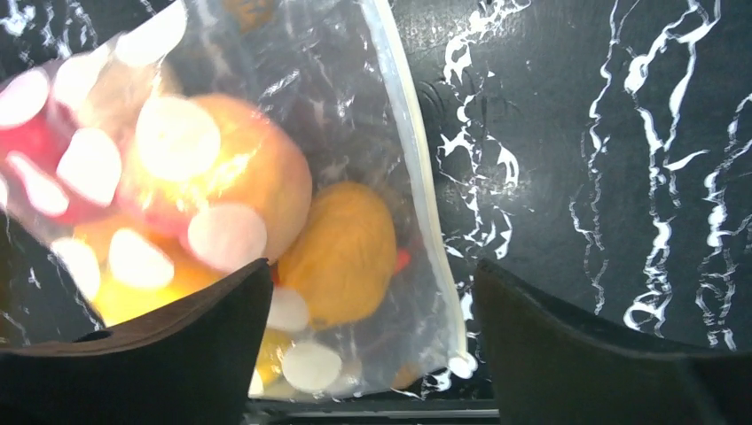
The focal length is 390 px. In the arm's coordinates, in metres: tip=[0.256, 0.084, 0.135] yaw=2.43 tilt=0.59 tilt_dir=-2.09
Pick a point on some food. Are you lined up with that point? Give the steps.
Food: at (223, 197)
Spot straight below the gripper: (393, 192)
Gap right in the image: about -0.055 m
Gap up in the image: about 0.027 m
Image right, in the arm's axes = (cos(yaw), sin(yaw)) = (cos(2.43), sin(2.43)) = (-0.757, 0.653)
Image up, in the arm's axes = (-sin(yaw), cos(yaw)) = (-0.653, -0.757)
Move = gap right * image right + gap up * image up = -0.055 * (-0.757, 0.653) + 0.027 * (-0.653, -0.757) = (0.024, -0.056) m
Target = tip + move = (0.256, 0.084) + (0.024, -0.056) = (0.280, 0.028) m
Distance to move = sqrt(0.024^2 + (-0.056)^2) = 0.061 m
Lined up (within 0.02 m)? 0.061 >= 0.02, so no
